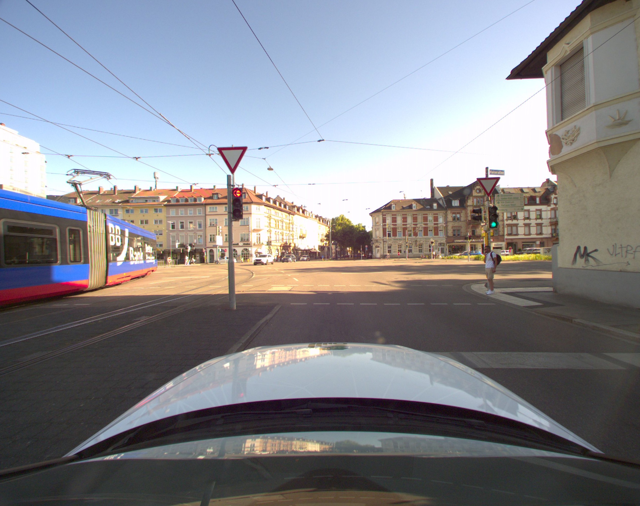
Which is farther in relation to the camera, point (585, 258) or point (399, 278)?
point (399, 278)

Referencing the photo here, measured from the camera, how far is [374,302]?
720 cm

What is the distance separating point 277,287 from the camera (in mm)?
9864

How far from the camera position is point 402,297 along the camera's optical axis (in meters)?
7.86

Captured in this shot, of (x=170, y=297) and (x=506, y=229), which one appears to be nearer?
(x=170, y=297)

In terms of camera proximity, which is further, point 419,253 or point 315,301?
point 419,253

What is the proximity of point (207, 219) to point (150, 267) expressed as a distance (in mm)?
44629

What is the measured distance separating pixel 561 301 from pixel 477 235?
57113 mm

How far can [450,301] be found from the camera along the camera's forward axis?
7295mm

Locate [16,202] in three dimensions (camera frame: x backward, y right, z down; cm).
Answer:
(-663, -853, -135)

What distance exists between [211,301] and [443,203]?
61848 mm

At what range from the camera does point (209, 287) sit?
35.1 feet

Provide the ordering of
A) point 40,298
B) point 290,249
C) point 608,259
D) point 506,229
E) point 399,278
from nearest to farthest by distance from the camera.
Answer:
1. point 608,259
2. point 40,298
3. point 399,278
4. point 506,229
5. point 290,249

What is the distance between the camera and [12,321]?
18.0 feet

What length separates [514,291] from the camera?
838 centimetres

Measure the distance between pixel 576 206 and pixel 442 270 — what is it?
10920 millimetres

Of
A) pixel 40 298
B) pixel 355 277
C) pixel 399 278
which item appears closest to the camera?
pixel 40 298

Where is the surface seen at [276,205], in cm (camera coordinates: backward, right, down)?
(-6882, -1384, -1311)

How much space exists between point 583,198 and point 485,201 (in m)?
59.3

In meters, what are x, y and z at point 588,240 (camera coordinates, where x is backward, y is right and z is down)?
(-6.68, 7.37, -0.32)

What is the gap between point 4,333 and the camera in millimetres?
4562

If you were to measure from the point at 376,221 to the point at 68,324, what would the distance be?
5753 centimetres

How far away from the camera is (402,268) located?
64.4ft
